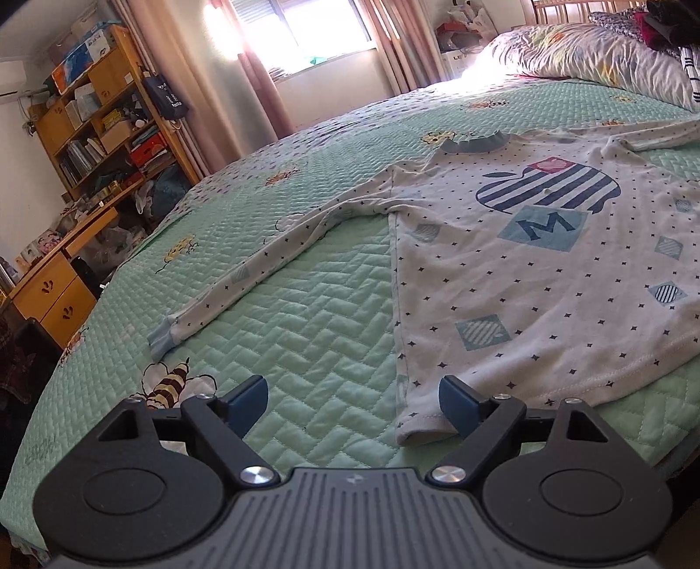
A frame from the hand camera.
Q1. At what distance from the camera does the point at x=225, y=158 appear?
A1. 2.09 metres.

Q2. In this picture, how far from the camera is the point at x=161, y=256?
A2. 0.67 metres.

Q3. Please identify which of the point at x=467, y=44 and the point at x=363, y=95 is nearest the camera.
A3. The point at x=467, y=44.

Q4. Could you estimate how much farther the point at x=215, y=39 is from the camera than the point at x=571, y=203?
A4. 1.37 metres.

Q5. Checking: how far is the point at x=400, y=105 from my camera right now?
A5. 1.15 metres.

